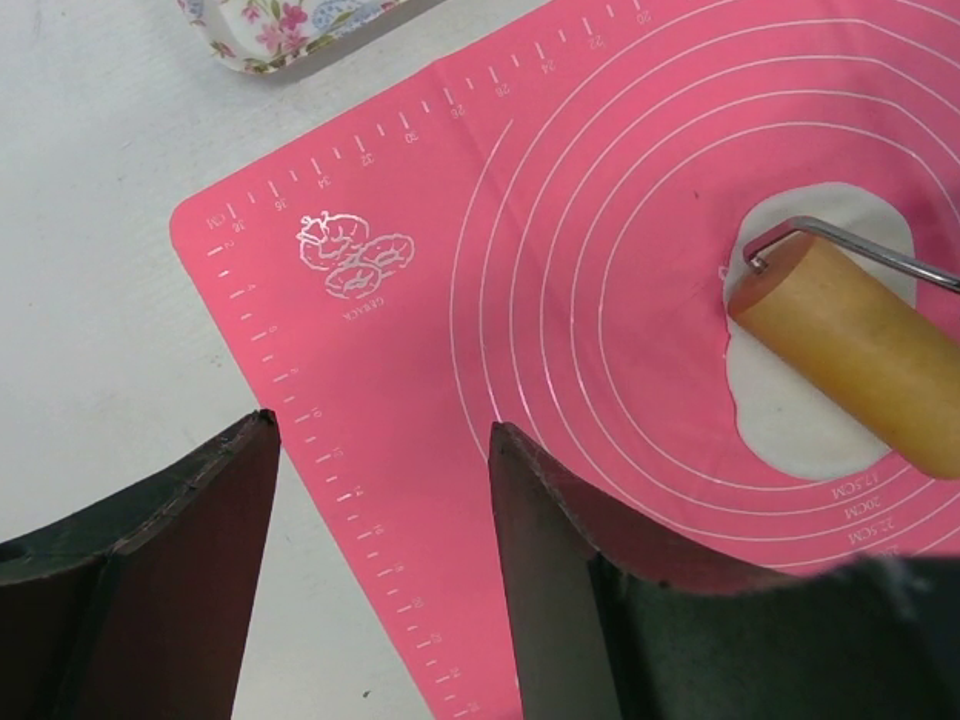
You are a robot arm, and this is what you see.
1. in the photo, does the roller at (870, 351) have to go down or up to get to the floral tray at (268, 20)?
up
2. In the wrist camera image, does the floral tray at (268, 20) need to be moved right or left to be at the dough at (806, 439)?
right
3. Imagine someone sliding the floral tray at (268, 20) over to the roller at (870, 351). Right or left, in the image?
right
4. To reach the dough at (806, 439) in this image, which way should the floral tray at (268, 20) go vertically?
down
